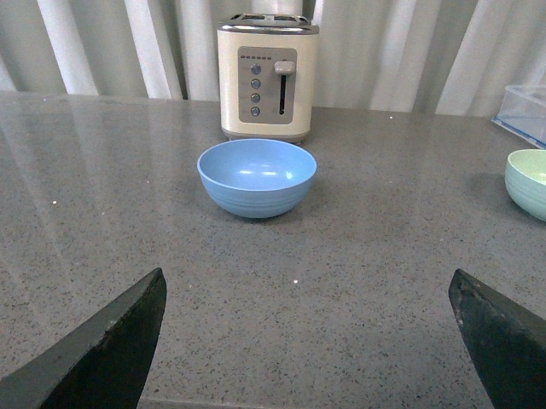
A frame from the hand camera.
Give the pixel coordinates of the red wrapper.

I don't see the red wrapper anywhere in the frame.

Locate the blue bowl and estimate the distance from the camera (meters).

x=257, y=176, 0.452 metres

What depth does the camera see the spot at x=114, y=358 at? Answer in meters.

The spot at x=114, y=358 sits about 0.073 metres away.

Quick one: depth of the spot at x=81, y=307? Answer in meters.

0.274 metres or so.

